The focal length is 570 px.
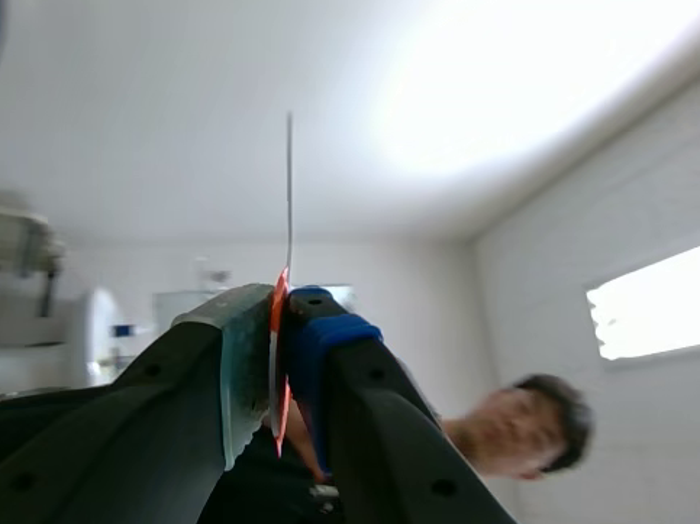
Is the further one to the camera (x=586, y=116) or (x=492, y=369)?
(x=492, y=369)

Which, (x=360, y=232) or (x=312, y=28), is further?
(x=360, y=232)

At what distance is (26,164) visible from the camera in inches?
68.17

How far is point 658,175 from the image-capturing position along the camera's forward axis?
177.2 cm

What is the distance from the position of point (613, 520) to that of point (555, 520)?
0.337 m

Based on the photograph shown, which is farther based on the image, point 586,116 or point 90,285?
point 90,285

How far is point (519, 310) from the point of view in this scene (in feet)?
8.077

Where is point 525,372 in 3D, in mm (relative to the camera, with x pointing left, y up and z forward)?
(-748, -475, 2419)

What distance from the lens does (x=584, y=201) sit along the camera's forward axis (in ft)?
6.814

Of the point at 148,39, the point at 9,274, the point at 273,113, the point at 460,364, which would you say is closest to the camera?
the point at 148,39

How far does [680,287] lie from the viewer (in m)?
1.693

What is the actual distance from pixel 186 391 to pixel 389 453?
3.3cm

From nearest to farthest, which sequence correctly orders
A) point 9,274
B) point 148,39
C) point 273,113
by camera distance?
1. point 148,39
2. point 273,113
3. point 9,274

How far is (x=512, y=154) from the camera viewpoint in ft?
6.581

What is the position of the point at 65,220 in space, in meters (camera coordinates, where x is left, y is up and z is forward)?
(1.076, 0.157, 2.120)

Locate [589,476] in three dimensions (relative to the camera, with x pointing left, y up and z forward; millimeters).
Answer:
(-878, -791, 2054)

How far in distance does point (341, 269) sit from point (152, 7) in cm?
157.2

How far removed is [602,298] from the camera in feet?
6.549

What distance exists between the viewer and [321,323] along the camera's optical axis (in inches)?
4.12

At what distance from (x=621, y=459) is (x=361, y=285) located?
4.141 ft

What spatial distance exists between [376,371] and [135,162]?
1.879 meters

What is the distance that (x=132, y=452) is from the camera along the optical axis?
2.76 inches

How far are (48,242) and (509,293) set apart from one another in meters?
1.868
